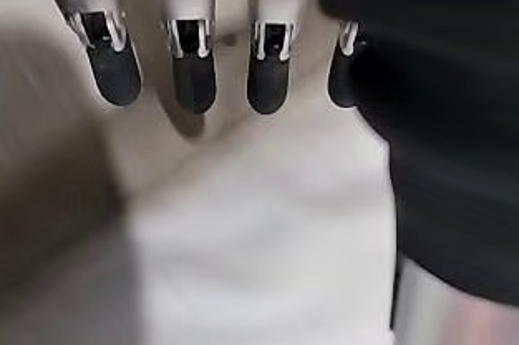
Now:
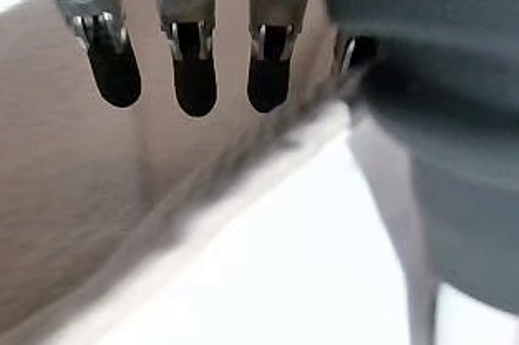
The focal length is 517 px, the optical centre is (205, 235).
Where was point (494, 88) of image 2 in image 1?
on the gripper
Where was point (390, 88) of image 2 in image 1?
on the gripper
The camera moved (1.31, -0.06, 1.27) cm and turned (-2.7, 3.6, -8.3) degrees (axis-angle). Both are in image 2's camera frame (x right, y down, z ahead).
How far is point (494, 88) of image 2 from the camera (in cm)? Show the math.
In image 1: it moves with the camera, so can't triangulate
Depth ≈ 7.1 cm
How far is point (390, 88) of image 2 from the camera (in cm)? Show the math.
In image 1: it moves with the camera, so can't triangulate
Depth ≈ 8.5 cm
